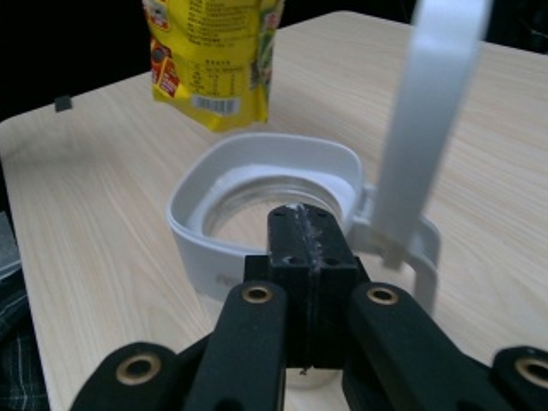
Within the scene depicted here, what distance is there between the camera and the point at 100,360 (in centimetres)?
21.2

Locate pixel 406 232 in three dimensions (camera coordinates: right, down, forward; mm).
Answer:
(33, 7, 95)

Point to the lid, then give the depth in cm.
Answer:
[432, 112], 7.4 cm

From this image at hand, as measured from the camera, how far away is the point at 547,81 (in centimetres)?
41.5

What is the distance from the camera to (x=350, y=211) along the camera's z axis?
0.146 metres

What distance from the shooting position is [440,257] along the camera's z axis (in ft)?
0.811

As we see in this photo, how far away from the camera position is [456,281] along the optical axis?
0.764ft

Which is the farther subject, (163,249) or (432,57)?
(163,249)

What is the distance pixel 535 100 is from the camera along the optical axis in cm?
38.7

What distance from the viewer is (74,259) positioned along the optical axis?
0.274m

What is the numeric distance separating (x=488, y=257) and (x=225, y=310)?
23.1 centimetres

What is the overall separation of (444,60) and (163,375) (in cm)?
7.2

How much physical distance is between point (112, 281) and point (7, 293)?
0.134 m

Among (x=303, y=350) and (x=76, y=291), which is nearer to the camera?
(x=303, y=350)

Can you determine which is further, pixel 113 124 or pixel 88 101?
pixel 88 101

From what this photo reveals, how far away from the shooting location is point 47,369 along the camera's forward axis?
21.0 cm

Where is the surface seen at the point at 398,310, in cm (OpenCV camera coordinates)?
(2.2, 1.9, 6.6)

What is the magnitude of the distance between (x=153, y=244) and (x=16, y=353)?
15.3cm

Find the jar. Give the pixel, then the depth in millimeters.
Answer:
[240,182], 185 millimeters
